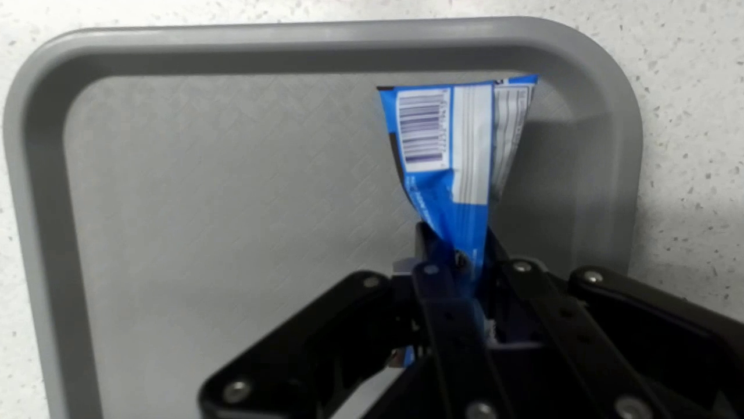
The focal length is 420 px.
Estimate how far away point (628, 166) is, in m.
0.186
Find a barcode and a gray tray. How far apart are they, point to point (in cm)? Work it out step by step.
Barcode: pixel (422, 103), depth ≈ 14.0 cm
Gray tray: pixel (207, 194), depth ≈ 22.4 cm
Gap across the image ≈ 10.8 cm
Depth gap = 22.4 − 14.0 = 8.4 cm
Total distance = √(gap across the image² + depth gap²) = √(10.8² + 8.4²) = 13.7 cm
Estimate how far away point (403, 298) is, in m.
0.121
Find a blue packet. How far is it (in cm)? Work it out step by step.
Location: (455, 123)
Edge pixels: (458, 84), (474, 291)
Apparent span = √((474 − 458)² + (291 − 84)²) = 208 px
Actual span ≈ 6.8 cm
Depth = focal length × actual span / apparent span = 420 × 6.8 / 208 = 13.7 cm
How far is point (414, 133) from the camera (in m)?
0.142
